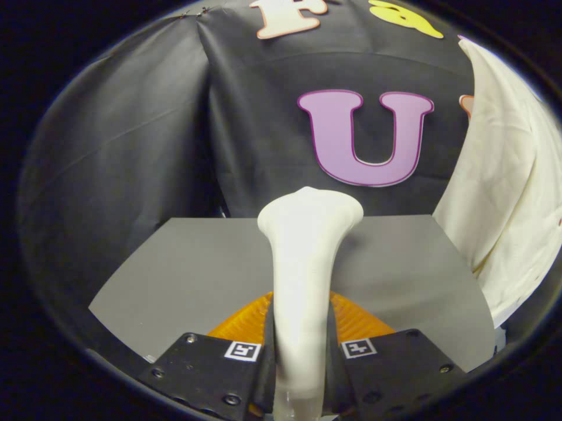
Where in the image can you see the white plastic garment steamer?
(307, 256)

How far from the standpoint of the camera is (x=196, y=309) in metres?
0.172

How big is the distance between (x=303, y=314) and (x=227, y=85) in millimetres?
530

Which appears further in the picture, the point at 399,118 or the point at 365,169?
the point at 365,169

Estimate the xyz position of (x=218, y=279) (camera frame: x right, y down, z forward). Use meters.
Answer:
(-0.081, 0.097, 0.217)

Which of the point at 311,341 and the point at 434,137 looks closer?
the point at 311,341

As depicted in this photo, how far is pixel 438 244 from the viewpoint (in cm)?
19.5

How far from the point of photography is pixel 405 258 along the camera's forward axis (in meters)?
0.193

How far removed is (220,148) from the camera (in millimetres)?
436

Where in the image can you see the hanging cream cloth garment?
(509, 198)

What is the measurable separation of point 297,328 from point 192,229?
0.309 meters

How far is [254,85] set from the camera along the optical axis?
374 mm

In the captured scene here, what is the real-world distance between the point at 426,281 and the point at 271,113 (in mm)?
492

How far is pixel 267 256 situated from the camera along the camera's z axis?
249 mm

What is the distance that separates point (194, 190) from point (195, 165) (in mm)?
67

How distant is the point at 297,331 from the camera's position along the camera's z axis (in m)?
0.091

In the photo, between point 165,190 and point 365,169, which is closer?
point 165,190

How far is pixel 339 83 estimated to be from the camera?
33.2cm

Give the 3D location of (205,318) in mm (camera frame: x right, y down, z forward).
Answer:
(-84, 128, 160)
